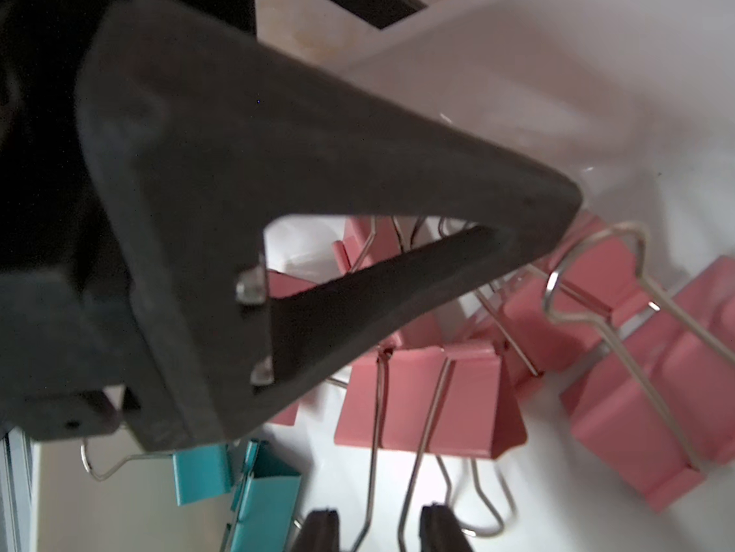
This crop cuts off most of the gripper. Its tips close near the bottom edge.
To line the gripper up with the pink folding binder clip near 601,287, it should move 0.058 metres to the right and 0.039 metres up.
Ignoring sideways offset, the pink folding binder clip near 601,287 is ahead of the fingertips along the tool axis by 0.039 metres.
